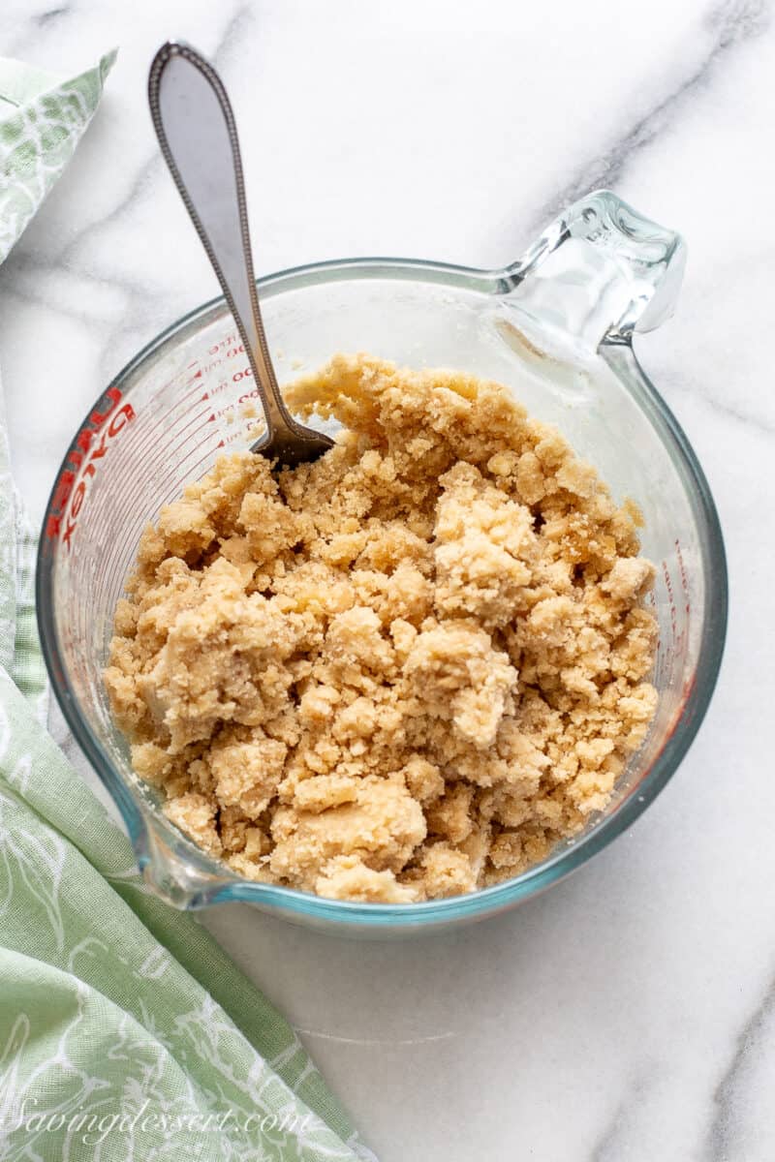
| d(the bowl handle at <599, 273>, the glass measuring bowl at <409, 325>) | 3.2 inches. |
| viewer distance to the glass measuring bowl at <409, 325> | 23.6 inches. |
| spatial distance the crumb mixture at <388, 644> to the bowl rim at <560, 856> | 3.4 inches. |
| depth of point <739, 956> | 23.5 inches. |
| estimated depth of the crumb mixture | 21.3 inches. |
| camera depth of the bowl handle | 21.4 inches. |
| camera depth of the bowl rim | 20.0 inches. |
